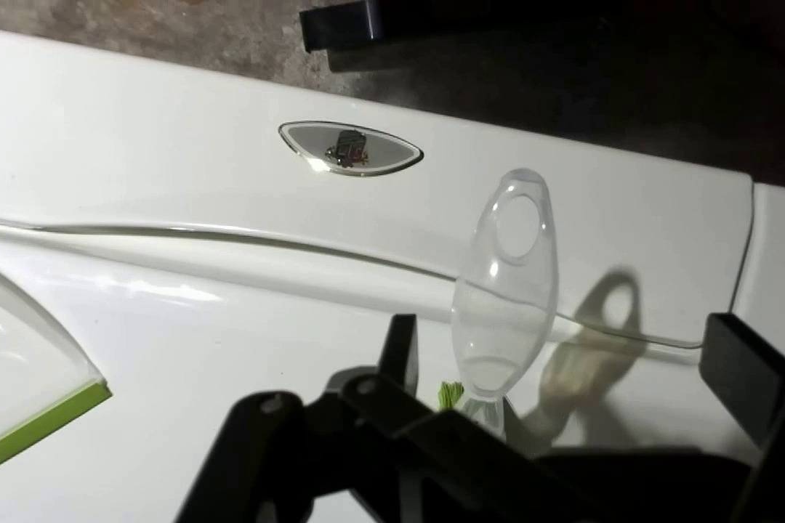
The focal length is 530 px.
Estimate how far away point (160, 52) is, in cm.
116.5
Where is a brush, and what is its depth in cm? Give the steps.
Pixel: (505, 322)
Opposite edges: (456, 283), (554, 318)
Span in pixels = sqrt((554 - 456)^2 + (318 - 283)^2) = 104 px
Physical span: about 6.5 cm
Distance from the camera = focal length * physical span / span in pixels = 530 * 6.5 / 104 = 33.1 cm
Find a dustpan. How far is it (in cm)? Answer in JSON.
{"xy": [38, 370], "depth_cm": 31.5}
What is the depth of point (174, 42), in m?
1.162
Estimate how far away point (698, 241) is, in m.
0.352
